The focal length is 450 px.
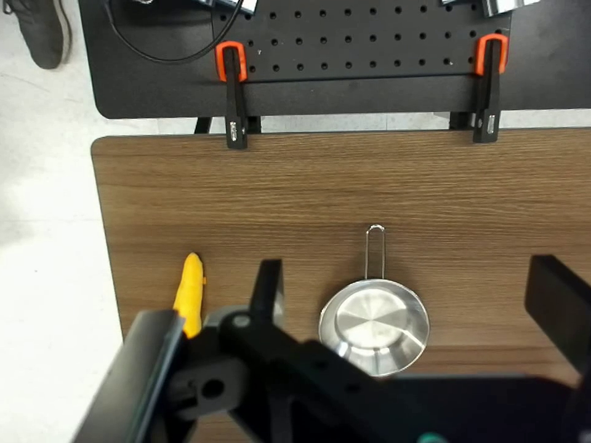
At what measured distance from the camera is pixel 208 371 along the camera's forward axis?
110 mm

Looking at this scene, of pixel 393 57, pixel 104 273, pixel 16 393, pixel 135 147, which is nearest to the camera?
pixel 393 57

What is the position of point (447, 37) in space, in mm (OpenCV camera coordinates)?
(151, -183, 439)

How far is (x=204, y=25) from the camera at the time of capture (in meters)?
0.463

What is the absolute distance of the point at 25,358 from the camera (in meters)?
1.513

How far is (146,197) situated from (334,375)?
0.495m

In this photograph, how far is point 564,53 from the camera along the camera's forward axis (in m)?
0.440

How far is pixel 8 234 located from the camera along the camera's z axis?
4.502 ft

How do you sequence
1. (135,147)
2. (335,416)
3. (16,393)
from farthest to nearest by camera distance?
(16,393)
(135,147)
(335,416)

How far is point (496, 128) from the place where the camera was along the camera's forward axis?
42.4 cm

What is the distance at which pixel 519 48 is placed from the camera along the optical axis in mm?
443

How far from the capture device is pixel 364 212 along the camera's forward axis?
20.62 inches

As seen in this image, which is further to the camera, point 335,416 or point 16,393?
point 16,393

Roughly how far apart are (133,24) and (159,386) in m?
0.464

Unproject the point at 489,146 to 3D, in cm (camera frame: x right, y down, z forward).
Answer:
(21.3, -8.3, 48.1)

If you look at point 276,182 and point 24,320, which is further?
point 24,320

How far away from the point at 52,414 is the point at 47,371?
0.173 m

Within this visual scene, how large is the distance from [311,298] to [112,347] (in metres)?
1.103

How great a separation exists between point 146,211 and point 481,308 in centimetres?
42.8

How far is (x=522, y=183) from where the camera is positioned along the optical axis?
492mm

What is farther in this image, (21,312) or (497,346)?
(21,312)

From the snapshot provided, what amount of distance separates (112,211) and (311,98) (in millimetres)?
273

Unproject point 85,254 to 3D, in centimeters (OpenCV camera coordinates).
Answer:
(-60.5, 9.6, 136.5)
